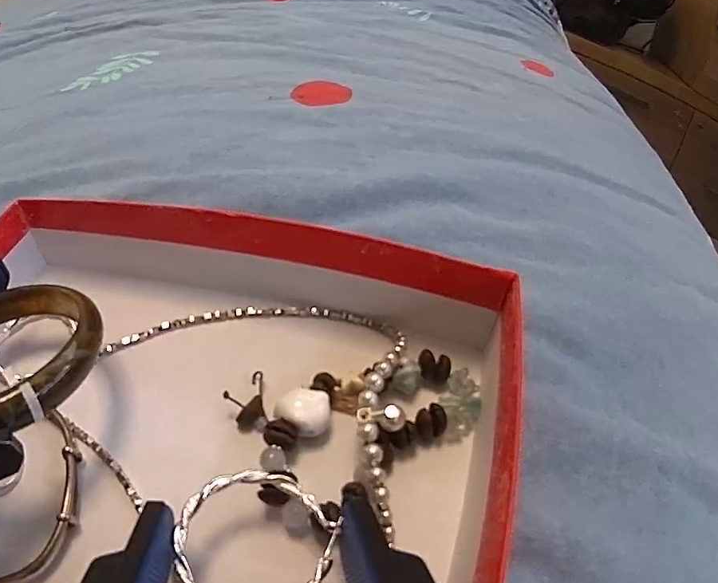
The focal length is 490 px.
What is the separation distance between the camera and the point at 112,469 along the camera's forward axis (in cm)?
13.0

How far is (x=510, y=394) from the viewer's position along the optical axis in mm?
125

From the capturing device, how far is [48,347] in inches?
6.33

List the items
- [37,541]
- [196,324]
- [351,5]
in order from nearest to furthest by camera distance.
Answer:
[37,541] < [196,324] < [351,5]

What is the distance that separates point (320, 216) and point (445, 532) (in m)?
0.147

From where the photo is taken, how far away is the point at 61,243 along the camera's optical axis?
0.184m

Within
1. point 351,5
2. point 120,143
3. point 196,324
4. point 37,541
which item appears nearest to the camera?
point 37,541

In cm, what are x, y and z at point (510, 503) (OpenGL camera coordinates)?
(3.5, -4.4, -9.8)

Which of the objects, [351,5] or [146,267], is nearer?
[146,267]

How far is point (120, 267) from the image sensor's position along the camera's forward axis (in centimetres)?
18.6

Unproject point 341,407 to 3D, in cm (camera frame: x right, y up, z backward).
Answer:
(-0.5, -3.6, -15.0)

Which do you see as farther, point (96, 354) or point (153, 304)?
point (153, 304)

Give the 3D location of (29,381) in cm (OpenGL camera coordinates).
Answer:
(-8.8, -2.2, -10.8)

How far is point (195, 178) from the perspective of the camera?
0.790ft

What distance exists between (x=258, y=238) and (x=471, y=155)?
174 millimetres

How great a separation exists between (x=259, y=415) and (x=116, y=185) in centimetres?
16.3

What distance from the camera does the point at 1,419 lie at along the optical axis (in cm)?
10.1

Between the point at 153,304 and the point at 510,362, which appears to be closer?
the point at 510,362

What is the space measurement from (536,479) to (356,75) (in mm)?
337

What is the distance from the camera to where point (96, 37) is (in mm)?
460

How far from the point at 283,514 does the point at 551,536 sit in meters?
0.082

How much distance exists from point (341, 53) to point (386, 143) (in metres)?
0.187

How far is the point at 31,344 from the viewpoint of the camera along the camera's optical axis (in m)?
0.161
